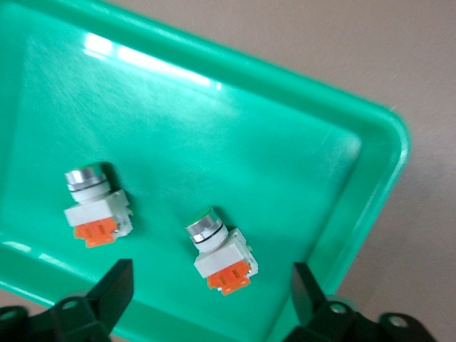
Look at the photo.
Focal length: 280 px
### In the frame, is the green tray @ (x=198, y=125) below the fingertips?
No.

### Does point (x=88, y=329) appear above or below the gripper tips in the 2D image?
In the 2D image, point (x=88, y=329) is below the gripper tips.

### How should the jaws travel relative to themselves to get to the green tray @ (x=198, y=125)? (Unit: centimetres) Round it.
Travel 1 centimeter left, 10 centimeters up and 6 centimeters forward.

